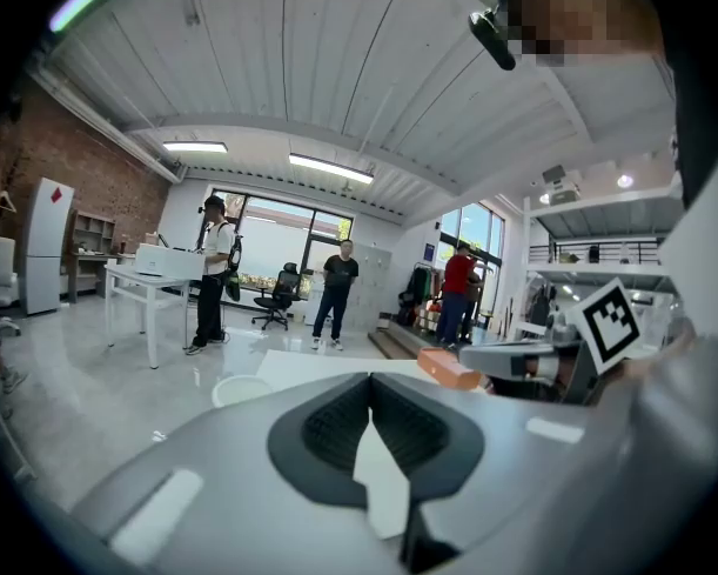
straight-line distance the surface at x=343, y=292 to the surface at x=313, y=149 (m):
2.2
distance camera to the surface at x=418, y=255 (m):
4.4
estimated 3D distance, the surface at x=461, y=333 to the surface at x=418, y=255 (m):
2.2
